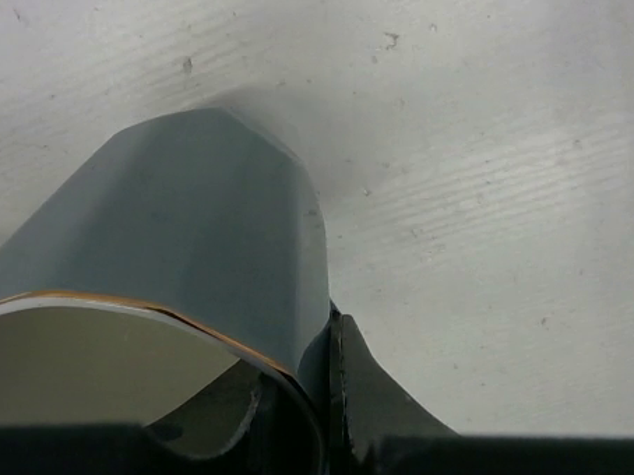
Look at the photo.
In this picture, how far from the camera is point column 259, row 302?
about 4.0 in
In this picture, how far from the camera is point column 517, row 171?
about 8.5 in
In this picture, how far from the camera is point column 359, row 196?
about 8.7 in
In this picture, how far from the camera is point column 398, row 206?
about 8.8 in
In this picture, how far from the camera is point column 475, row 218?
about 8.8 in
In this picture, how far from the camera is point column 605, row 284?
about 9.1 in
